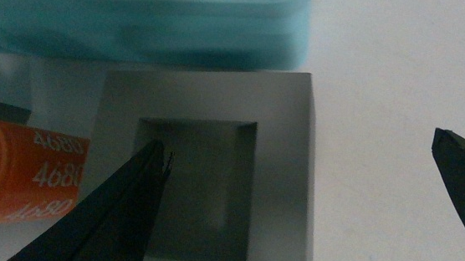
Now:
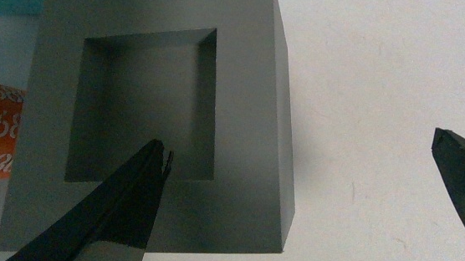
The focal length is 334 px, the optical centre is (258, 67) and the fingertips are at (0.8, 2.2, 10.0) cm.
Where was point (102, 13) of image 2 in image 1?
[157, 98]
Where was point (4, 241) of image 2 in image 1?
out of view
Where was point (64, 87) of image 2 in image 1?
[119, 160]
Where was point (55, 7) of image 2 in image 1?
[116, 89]
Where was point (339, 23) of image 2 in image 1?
[366, 93]
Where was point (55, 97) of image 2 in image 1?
[110, 168]
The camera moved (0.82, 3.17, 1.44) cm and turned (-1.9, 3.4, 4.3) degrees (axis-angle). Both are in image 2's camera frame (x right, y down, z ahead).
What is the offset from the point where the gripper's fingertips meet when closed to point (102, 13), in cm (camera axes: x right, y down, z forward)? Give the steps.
In image 1: (157, 98)
Lens distortion: small
Corrected for the turn = (157, 98) rotated by (1.9, -3.4, -4.3) degrees = (138, 96)
Disparity in y = 96 - 13 = 83 px
Pixels from centre = 96 - 67 = 29 px
Depth = (focal length · move down - pixels from centre · move ahead) / disparity = (334 · 3.17 - 29 · 1.44) / 83 = (1058.78 - 41.76) / 83 = 1017.02 / 83 = 12.3 cm
Right of the camera = (x - centre x) · depth / focal length = (102 - 258) · 12.3 / 334 = -5.7 cm
Down from the camera = (y - centre y) · depth / focal length = (13 - 67) · 12.3 / 334 = -2.0 cm
From the fingertips = (right, down, depth) - fingertips = (-5.7, -2.0, 12.3) - (0.8, 2.2, 10.0) = (-6.5, -4.2, 2.3) cm
Between the fingers? no
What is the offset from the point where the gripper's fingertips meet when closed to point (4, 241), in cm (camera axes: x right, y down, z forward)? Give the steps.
In image 1: out of view, so can't triangulate
Depth by eye ≈ 10.6 cm
Right of the camera = (x - centre x) · depth / focal length = (4 - 258) · 10.6 / 334 = -8.1 cm
Down from the camera = (y - centre y) · depth / focal length = (241 - 67) · 10.6 / 334 = 5.5 cm
From the fingertips = (right, down, depth) - fingertips = (-8.1, 5.5, 10.6) - (0.8, 2.2, 10.0) = (-8.9, 3.3, 0.6) cm
Between the fingers? no
